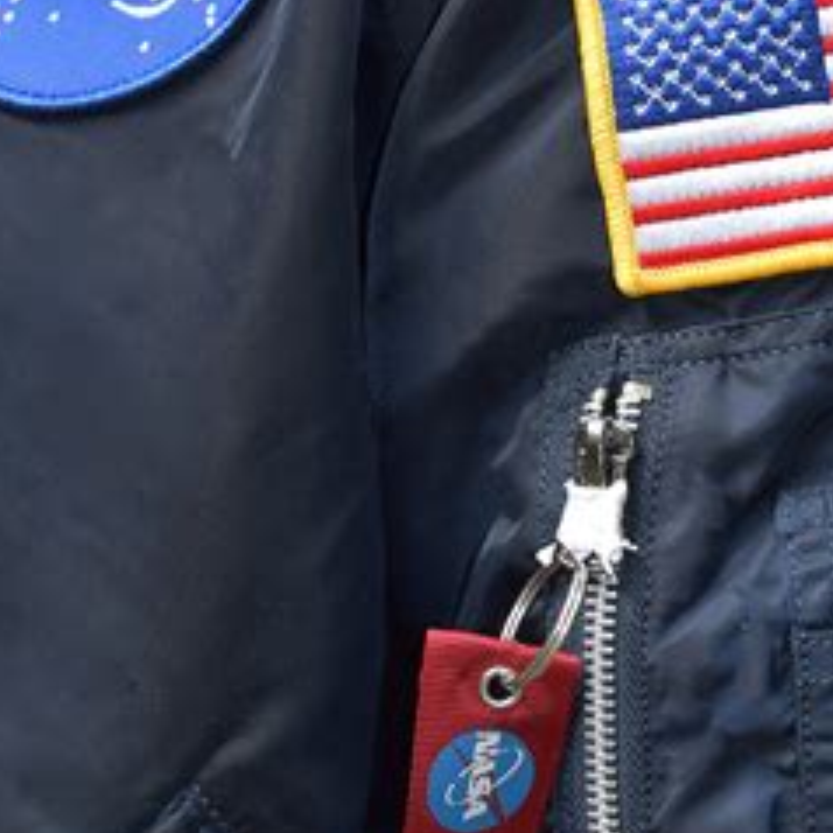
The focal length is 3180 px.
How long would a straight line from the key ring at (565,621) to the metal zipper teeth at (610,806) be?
about 1.4in
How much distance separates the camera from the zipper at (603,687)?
about 23.1in
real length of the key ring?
about 1.2in
